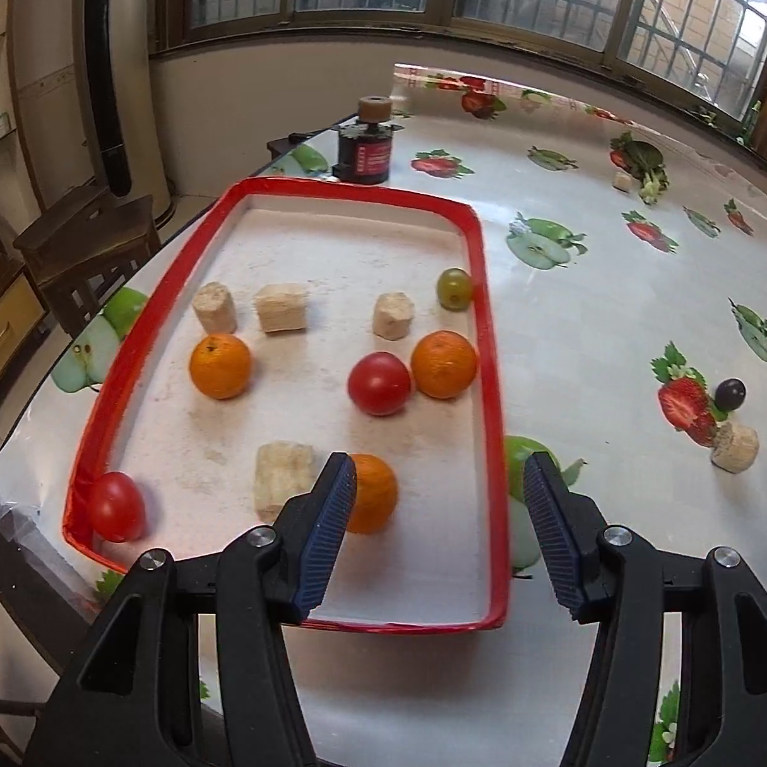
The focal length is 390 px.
[request] Width across the beige stubby chunk near column 393, row 309, please. I need it in cm. Answer in JSON.
[reply] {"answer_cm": 2.4}
[request] How far into the scene is the beige stubby chunk near column 393, row 309, counting from the camera? I need it in cm. Answer in JSON.
[reply] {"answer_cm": 23.0}
[request] What is the true 3D distance from the cork lid near column 372, row 110 to the beige stubby chunk near column 393, row 309? I need it in cm. Answer in JSON.
[reply] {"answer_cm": 23.2}
[request] In terms of depth, which comes first from the camera: the cork lid near column 372, row 110 or the pale cut chunk near column 285, row 475? Answer in JSON.
[reply] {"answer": "pale cut chunk"}
